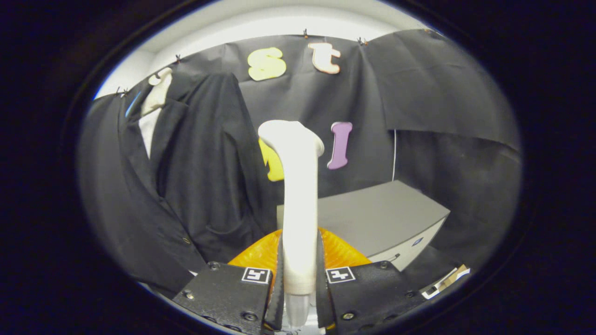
- Where along the depth axis is the grey box at (382, 218), counting from the camera? Answer in cm.
- roughly 38.4 cm
- Farther one, the dark jacket at (186, 177) or pixel (412, 184)?
- pixel (412, 184)
- Verify: the white garment steamer at (298, 200) has smaller depth from the camera than pixel (224, 205). (Y/N)
- Y
